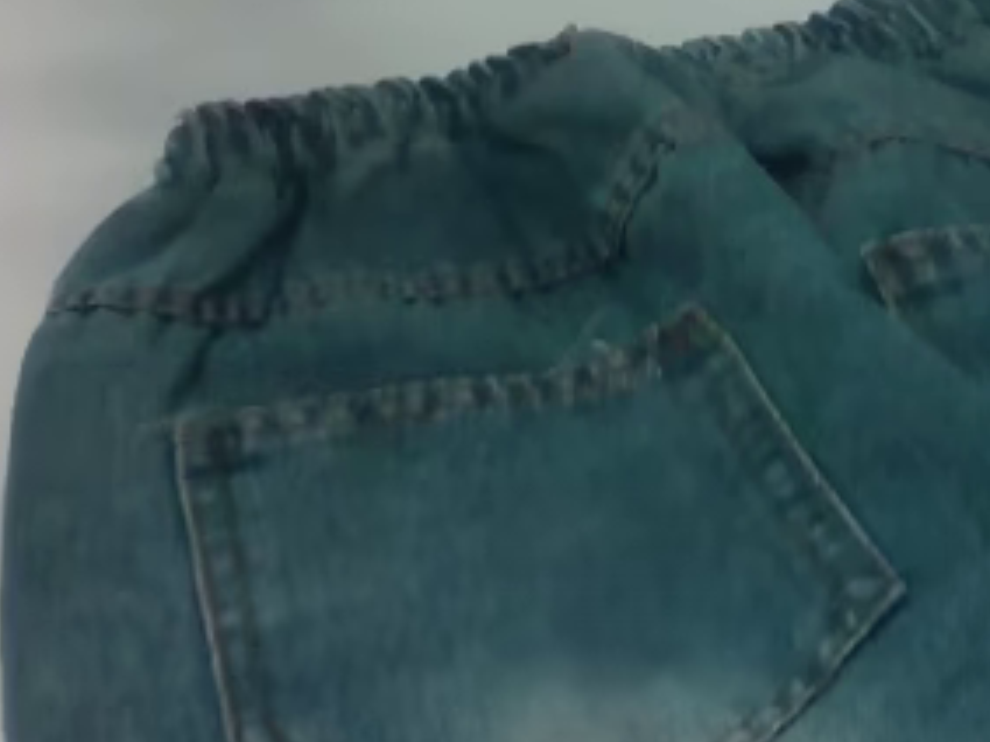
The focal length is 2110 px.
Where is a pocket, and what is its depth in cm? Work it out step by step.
Location: (519, 614)
Edges: (218, 680), (865, 542)
Size in pixels = √((865 − 218)² + (680 − 542)²) = 662 px
Actual size ≈ 11.6 cm
Distance = focal length × actual size / size in pixels = 2110 × 11.6 / 662 = 37.0 cm
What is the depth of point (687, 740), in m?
0.348
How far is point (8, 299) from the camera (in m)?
0.478
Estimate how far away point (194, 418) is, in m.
0.430
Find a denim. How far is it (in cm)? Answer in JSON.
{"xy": [932, 509], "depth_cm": 38.5}
